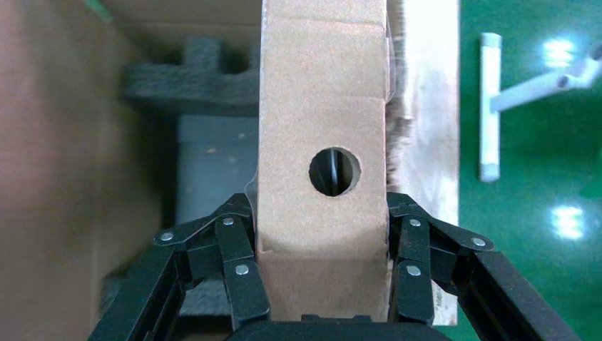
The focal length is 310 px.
### what depth is the spot at (327, 63) at
Answer in centimeters.
12.5

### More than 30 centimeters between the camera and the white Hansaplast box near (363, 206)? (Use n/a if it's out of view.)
n/a

### Compute the depth of the spot at (314, 233) in camera coordinates. Answer in centimeters.
12.1

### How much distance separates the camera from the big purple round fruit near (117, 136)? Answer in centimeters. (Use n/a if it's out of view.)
n/a

